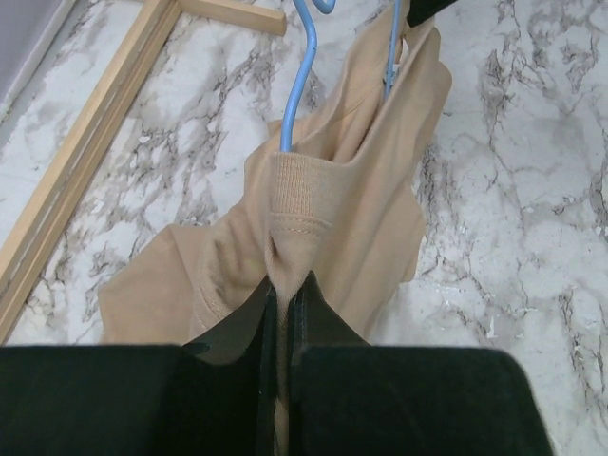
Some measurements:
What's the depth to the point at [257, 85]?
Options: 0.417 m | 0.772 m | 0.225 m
0.417 m

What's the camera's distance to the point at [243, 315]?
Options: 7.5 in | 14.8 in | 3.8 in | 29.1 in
3.8 in

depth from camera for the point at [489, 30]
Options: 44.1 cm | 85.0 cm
44.1 cm

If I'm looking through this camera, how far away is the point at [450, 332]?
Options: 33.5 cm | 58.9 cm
33.5 cm

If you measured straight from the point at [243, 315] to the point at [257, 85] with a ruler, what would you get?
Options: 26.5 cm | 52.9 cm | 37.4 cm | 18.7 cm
37.4 cm

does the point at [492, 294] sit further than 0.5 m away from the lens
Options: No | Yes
No

